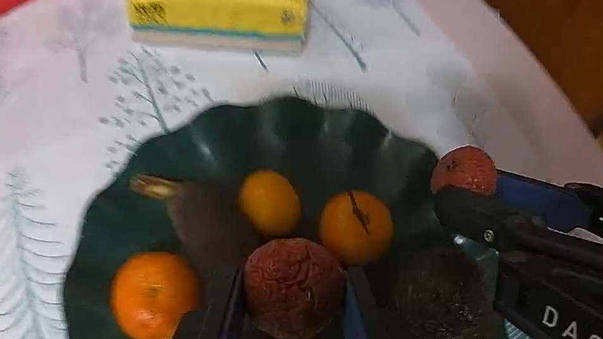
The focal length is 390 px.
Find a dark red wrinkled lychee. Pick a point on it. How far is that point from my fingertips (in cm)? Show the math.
Where the fingertips would meet: at (285, 282), depth ~ 13.1 cm
Dark red wrinkled lychee: at (293, 298), depth ~ 10.1 cm
Forward = object depth - fingertip depth = 10.1 - 13.1 = -3.0 cm
Right of the fingertips ~ 0.2 cm
Down from the fingertips ~ -0.3 cm
Straight-line distance = sqrt(forward**2 + right**2 + down**2) = sqrt((-3.0)**2 + 0.2**2 + (-0.3)**2) = 3.0 cm
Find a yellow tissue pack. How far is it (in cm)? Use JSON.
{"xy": [219, 0], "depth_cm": 24.4}
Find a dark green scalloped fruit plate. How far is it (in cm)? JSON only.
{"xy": [288, 133], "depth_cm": 23.1}
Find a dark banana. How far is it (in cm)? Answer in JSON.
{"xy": [206, 221], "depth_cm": 18.2}
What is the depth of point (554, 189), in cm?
13.7
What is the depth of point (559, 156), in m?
0.281
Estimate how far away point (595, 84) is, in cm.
119.2
